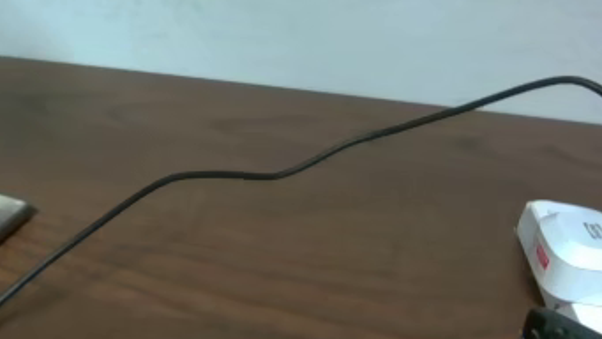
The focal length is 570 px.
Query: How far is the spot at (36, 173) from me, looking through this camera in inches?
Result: around 16.8 inches
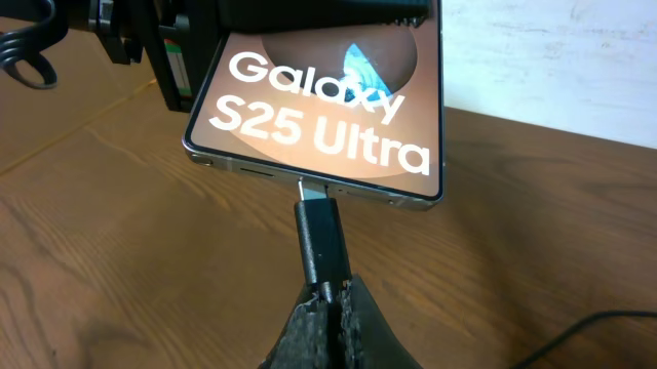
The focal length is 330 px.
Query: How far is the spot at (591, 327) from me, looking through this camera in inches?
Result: around 11.9 inches
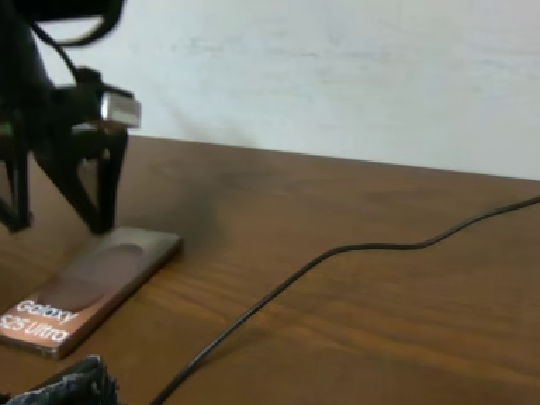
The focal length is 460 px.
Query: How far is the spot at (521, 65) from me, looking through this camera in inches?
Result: around 19.4 inches
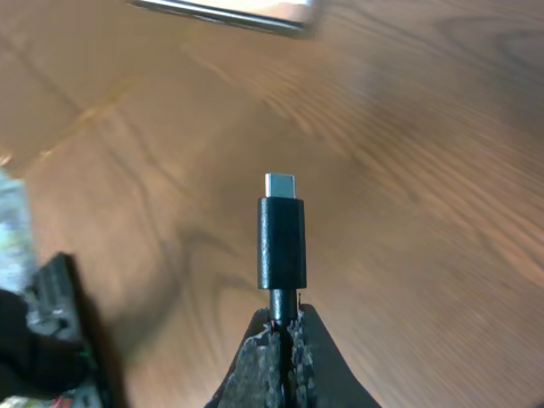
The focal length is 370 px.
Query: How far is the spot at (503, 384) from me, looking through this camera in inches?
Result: around 10.8 inches
